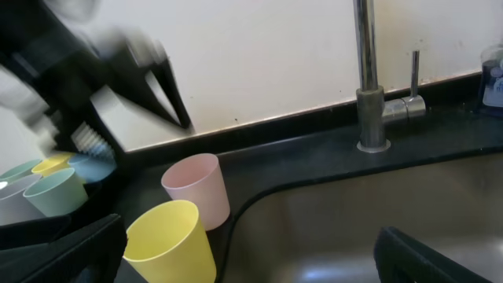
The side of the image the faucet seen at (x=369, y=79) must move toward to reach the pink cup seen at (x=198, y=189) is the left.
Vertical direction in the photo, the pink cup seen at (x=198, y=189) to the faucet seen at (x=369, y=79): up.
